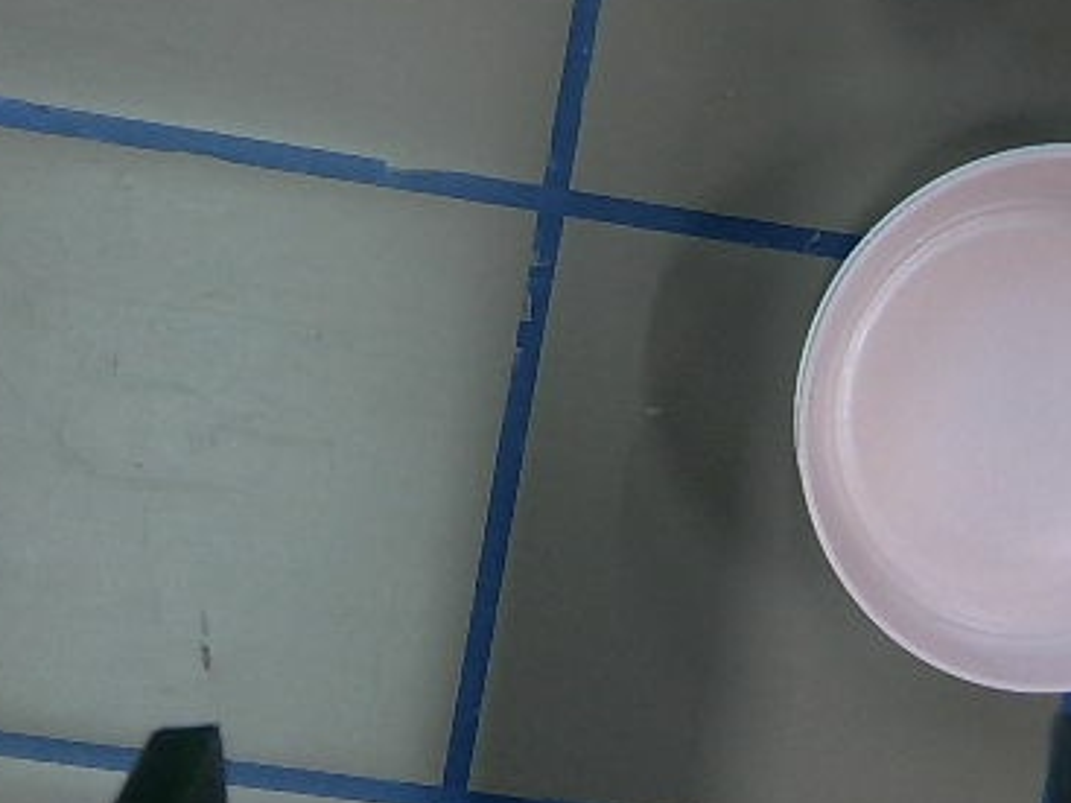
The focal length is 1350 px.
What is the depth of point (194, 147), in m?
0.504
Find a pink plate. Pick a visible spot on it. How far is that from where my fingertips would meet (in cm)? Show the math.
Where the fingertips would meet: at (629, 750), depth ≈ 16.0 cm
Pink plate: at (1057, 392), depth ≈ 52.8 cm
Forward = object depth − fingertip depth = 52.8 − 16.0 = 36.8 cm
Right of the fingertips ≈ 19.6 cm
Down from the fingertips ≈ -0.8 cm
Distance = √(forward² + right² + down²) = √(36.8² + 19.6² + (-0.8)²) = 41.7 cm
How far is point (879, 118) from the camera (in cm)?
51.9
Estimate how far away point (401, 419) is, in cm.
51.9
